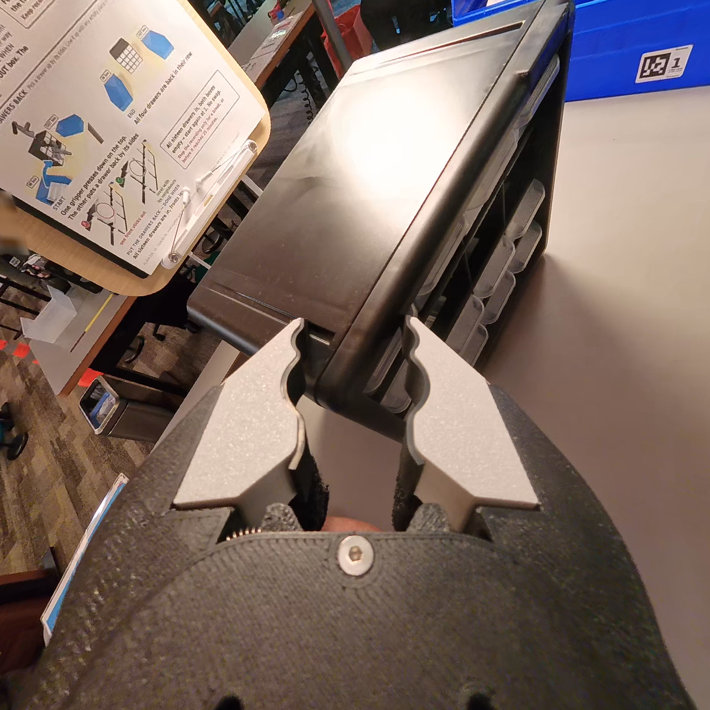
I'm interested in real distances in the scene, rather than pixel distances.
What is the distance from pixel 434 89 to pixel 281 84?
197.0cm

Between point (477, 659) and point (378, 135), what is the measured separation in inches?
9.17

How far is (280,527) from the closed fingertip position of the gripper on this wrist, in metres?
0.108

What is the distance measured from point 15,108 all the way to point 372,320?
43.1 cm

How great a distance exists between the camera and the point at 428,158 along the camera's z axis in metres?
0.161

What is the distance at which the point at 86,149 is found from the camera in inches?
12.70

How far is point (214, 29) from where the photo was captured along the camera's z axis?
10.151 feet

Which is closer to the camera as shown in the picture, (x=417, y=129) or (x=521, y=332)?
(x=417, y=129)

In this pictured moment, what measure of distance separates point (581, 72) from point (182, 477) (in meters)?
0.579

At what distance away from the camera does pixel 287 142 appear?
265.4cm

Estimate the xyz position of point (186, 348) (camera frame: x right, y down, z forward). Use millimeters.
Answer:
(-1226, -50, 2168)

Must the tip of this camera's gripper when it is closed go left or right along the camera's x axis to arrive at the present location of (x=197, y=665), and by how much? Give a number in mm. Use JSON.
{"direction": "left", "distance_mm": 21}

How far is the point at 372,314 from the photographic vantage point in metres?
0.137

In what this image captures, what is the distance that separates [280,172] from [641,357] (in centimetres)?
33.8

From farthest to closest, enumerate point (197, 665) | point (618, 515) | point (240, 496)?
point (618, 515) → point (240, 496) → point (197, 665)

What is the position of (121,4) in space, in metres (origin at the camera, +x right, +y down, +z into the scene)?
(-0.246, -0.369, 0.314)

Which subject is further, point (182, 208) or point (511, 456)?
point (182, 208)

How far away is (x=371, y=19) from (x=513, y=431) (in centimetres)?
280.1

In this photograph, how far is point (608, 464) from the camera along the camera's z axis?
243 millimetres

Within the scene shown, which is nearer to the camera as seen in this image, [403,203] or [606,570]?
[606,570]

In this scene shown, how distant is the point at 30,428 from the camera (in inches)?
109.75

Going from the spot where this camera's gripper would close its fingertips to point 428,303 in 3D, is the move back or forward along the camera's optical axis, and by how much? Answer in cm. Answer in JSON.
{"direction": "forward", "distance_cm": 3.8}

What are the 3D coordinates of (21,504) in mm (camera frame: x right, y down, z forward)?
(-2612, 1172, 2334)

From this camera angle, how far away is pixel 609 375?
0.265 meters

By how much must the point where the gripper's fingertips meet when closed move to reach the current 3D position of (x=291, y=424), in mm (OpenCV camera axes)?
(-17, 35, -72)

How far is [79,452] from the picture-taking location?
7.431 feet

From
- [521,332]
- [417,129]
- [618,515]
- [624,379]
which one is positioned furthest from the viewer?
[521,332]
